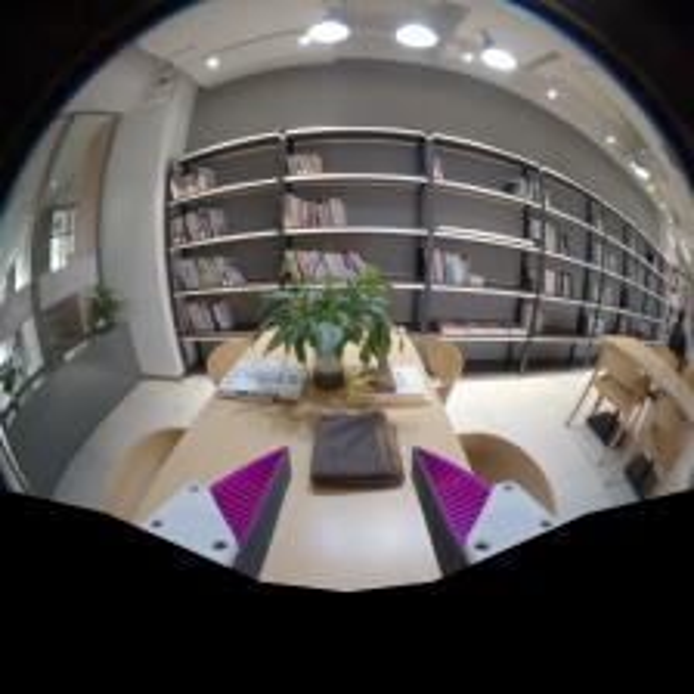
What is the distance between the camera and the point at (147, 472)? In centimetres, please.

Somewhere near 51.8 cm.

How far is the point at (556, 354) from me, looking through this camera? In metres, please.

The point at (556, 354) sits about 2.490 m away.

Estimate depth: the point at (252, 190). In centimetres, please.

184.6 cm.

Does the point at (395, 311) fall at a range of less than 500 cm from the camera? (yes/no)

Yes

